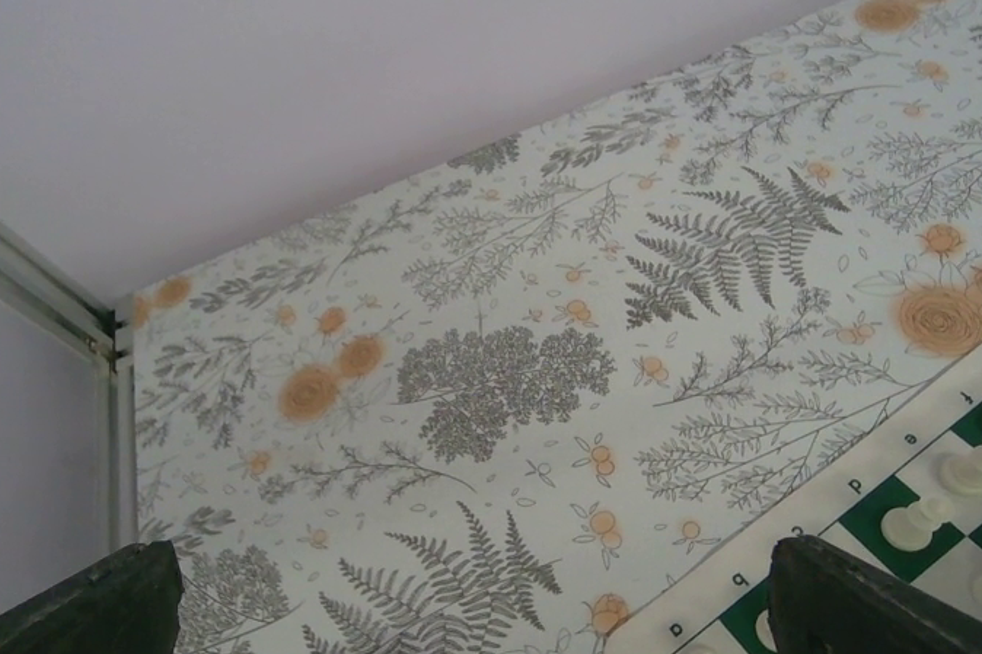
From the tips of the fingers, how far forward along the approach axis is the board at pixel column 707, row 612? 14.1 cm.
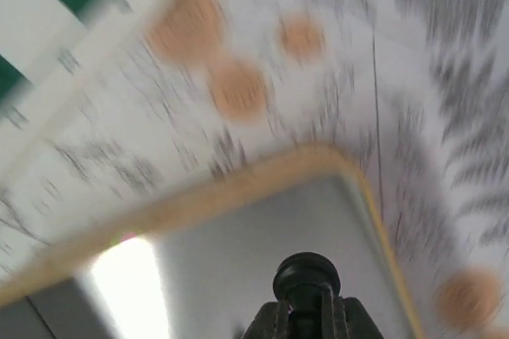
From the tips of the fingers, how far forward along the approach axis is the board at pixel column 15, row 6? 12.6 cm.
